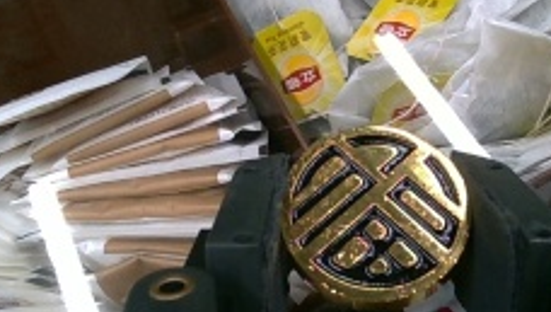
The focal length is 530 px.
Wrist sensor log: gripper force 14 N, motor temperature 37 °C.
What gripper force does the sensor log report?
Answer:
The log reports a gripper force of 14 N.
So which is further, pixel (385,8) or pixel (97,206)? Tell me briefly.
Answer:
Of the pair pixel (385,8) and pixel (97,206), the one farther out is pixel (385,8).
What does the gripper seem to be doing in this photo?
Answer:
Holding or moving a round ornament
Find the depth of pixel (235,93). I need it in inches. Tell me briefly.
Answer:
Pixel (235,93) sits 6.8 inches from the camera.
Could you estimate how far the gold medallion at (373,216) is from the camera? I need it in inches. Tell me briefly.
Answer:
The distance between the lens and the gold medallion at (373,216) is 3.3 inches.
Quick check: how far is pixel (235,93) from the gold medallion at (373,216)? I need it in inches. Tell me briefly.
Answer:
The estimated distance from the gold medallion at (373,216) to pixel (235,93) is 3.9 inches.
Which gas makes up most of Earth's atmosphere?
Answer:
Nitrogen
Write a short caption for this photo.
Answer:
A round gold and black ornament sits between dark gripper jaws above paper packets and tea bags.
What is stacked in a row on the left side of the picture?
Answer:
Brown and white paper packets
